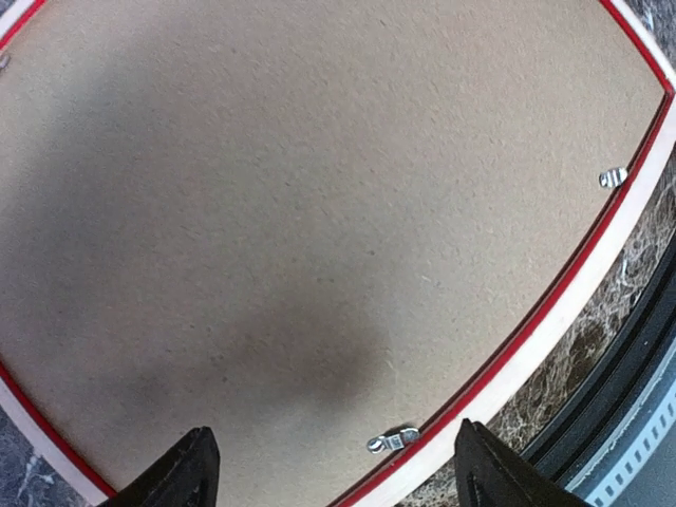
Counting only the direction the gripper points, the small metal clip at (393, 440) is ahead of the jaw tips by 3 cm.
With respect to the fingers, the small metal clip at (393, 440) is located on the right.
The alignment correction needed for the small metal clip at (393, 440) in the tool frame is 3 cm to the right and 4 cm down.
